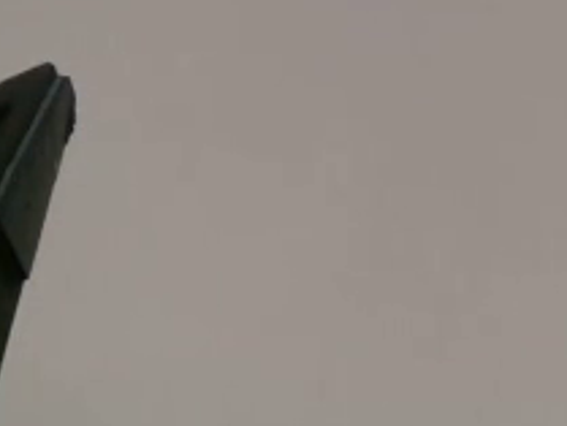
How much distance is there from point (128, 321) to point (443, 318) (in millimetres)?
138

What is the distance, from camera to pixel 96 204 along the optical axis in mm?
420

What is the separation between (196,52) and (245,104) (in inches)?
1.90

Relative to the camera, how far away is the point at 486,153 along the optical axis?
1.560 ft

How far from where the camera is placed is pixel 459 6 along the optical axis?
56.3 centimetres

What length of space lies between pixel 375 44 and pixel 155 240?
0.647ft

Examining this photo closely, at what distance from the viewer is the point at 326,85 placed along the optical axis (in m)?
0.496

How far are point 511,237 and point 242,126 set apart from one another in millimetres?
149

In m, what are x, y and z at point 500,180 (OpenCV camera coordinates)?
(0.115, -0.017, 0.463)

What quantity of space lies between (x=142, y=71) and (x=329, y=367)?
0.201 metres

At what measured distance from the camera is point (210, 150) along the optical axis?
1.480 feet

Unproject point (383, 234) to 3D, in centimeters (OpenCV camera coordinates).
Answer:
(4.9, 1.0, 42.9)

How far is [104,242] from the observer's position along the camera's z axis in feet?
1.332

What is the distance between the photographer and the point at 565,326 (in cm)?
40.7

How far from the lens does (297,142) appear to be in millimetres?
463

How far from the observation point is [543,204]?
457mm

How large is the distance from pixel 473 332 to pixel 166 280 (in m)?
0.138

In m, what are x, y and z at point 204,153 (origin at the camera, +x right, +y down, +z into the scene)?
(-0.039, -0.031, 0.450)
